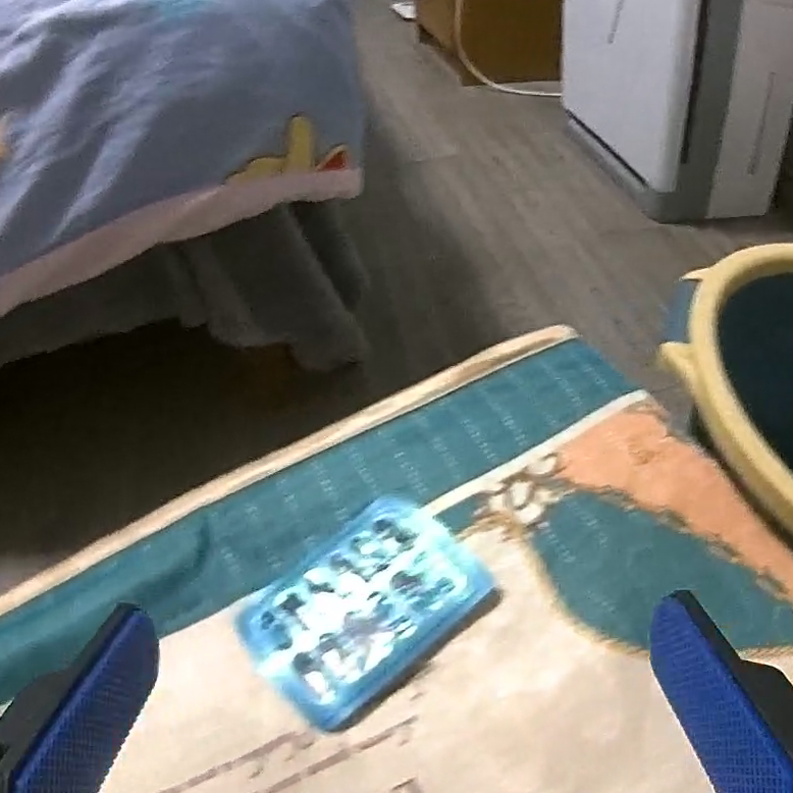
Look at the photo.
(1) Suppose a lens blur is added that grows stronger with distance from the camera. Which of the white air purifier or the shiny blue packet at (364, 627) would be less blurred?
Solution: The shiny blue packet.
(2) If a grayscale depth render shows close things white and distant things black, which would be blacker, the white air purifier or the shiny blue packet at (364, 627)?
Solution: The white air purifier.
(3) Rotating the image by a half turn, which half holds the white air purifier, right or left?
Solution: Left.
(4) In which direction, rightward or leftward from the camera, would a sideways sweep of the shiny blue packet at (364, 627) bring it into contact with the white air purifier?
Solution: Rightward.
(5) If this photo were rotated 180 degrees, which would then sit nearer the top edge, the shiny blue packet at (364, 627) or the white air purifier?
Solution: The shiny blue packet.
